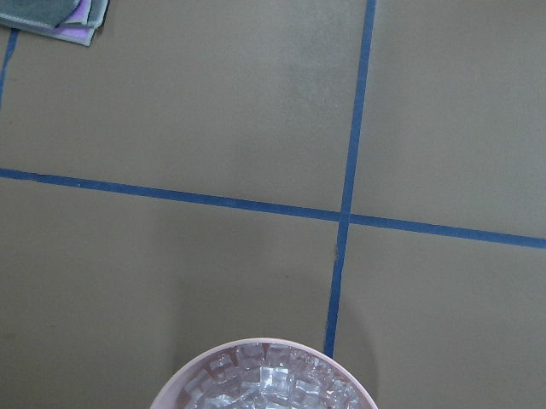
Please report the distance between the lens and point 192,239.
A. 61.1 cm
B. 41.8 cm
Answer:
B
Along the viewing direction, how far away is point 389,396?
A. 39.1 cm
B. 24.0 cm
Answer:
A
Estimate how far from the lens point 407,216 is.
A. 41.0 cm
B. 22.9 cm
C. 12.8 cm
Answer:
A
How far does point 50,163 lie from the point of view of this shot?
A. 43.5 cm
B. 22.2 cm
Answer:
A
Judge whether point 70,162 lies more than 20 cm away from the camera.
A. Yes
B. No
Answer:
A
